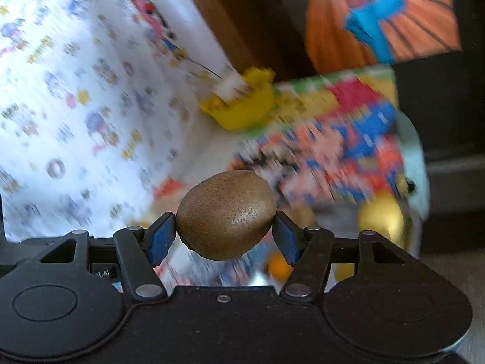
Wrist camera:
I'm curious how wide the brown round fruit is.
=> It's about 5.2cm across.
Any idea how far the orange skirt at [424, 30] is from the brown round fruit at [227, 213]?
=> Somewhere around 92.4cm.
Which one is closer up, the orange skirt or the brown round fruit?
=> It looks like the brown round fruit is nearer.
